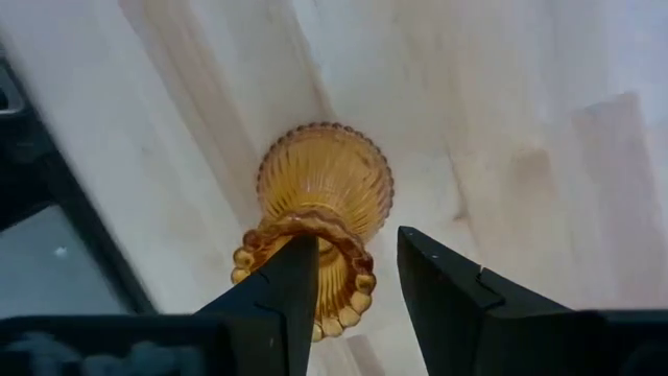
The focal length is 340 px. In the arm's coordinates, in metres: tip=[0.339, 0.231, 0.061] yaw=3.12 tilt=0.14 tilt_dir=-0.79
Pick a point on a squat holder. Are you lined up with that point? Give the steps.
Squat holder: pixel (325, 198)
Where the gripper would land: (365, 244)
Offset right in the picture ~ -0.015 m
Offset up in the picture ~ 0.011 m
Picture right, in the arm's axes = (cos(yaw), sin(yaw)) = (cos(3.12), sin(3.12)) = (-1.000, 0.022)
Picture up, in the arm's axes = (-sin(yaw), cos(yaw)) = (-0.022, -1.000)
Move = offset right * picture right + offset up * picture up = -0.015 * (-1.000, 0.022) + 0.011 * (-0.022, -1.000) = (0.015, -0.011) m
Goal = tip + move = (0.339, 0.231) + (0.015, -0.011) = (0.354, 0.220) m
Length of the move = sqrt(0.015**2 + (-0.011)**2) = 0.019 m
Lined up (within 0.02 m)? 0.019 < 0.02, so yes
